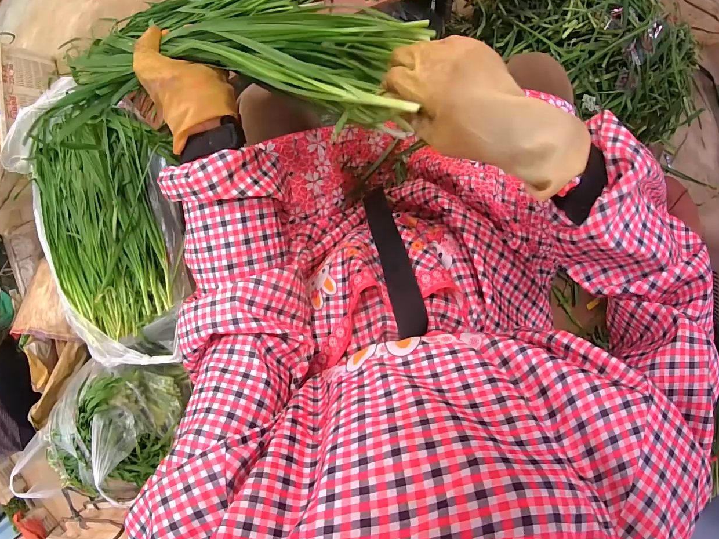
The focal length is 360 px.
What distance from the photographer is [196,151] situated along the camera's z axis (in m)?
0.27

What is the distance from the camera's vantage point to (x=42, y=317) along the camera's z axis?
0.76 meters

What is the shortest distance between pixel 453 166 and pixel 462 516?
0.37 m

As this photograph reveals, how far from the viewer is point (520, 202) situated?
38.1 cm

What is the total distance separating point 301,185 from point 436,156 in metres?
0.18

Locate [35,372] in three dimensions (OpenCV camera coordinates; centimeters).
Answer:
(-108.5, 33.8, 79.5)

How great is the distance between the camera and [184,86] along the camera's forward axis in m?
0.24

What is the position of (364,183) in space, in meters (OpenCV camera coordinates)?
(0.011, -0.125, 0.514)

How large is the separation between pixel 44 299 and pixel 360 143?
40.34 inches

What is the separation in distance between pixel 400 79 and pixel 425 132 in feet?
0.14

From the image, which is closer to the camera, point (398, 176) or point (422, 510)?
point (422, 510)

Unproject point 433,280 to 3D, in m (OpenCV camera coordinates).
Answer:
(0.070, 0.010, 0.333)

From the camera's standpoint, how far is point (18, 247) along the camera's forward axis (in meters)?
0.90

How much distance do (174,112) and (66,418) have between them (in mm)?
817

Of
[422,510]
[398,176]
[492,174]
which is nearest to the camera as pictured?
[422,510]

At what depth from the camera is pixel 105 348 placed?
1.733 ft

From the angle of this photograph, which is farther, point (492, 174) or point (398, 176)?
point (398, 176)

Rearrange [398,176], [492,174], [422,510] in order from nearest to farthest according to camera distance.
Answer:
[422,510], [492,174], [398,176]

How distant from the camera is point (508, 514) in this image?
0.11m

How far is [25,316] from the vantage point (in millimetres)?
825

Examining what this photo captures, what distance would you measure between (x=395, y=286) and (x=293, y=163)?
0.18m

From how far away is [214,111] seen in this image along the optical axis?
0.831 feet
